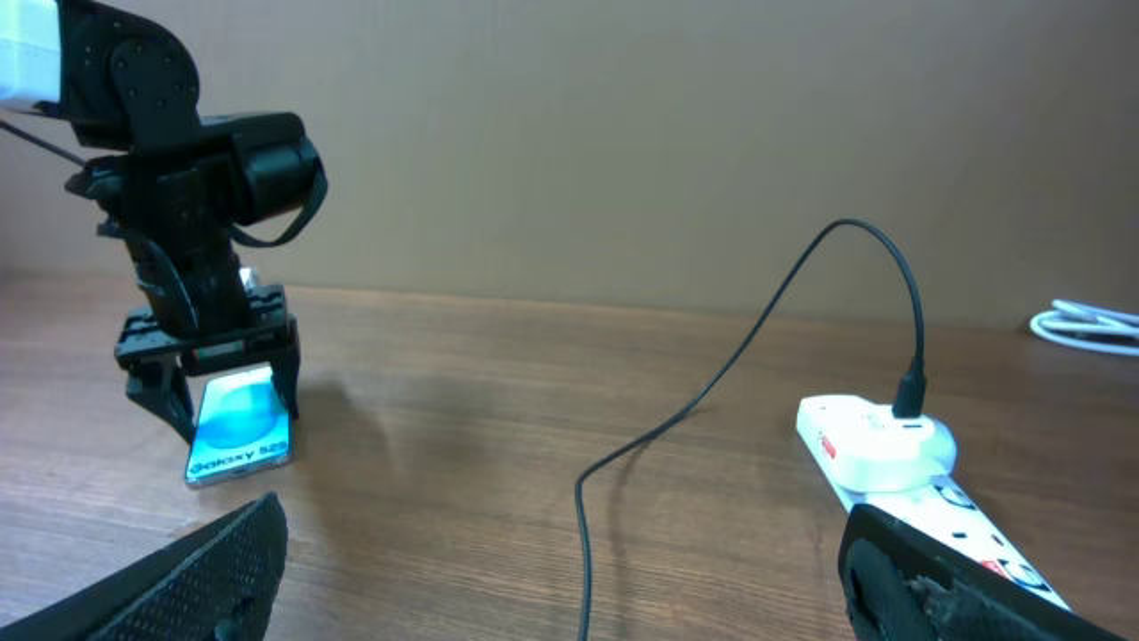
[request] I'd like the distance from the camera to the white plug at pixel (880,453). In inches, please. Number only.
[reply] 12.4
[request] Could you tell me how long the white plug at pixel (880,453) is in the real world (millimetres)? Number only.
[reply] 99
